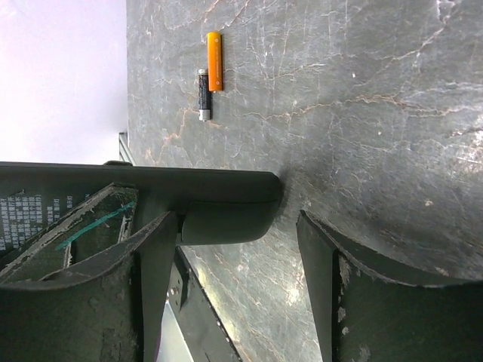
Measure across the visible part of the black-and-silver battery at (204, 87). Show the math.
Actual span ≈ 4.1 cm
Opposite edges: (204, 68), (205, 120)
Apparent span = √((205 - 204)² + (120 - 68)²) = 52 px
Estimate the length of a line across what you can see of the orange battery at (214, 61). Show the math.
Actual span ≈ 4.3 cm
Opposite edges: (214, 31), (215, 90)
Apparent span = √((215 - 214)² + (90 - 31)²) = 59 px
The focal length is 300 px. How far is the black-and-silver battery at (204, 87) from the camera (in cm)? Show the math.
Distance = focal length × actual span / apparent span = 300 × 4.1 / 52 = 23.7 cm
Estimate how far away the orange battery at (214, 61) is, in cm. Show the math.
Distance = focal length × actual span / apparent span = 300 × 4.3 / 59 = 21.9 cm
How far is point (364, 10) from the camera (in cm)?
12.3
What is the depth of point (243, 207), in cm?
16.8
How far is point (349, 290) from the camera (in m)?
0.081
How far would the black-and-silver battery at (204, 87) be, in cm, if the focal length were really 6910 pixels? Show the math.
Distance = focal length × actual span / apparent span = 6910 × 4.1 / 52 = 544.8 cm
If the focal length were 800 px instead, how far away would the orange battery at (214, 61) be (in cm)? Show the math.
Distance = focal length × actual span / apparent span = 800 × 4.3 / 59 = 58.3 cm
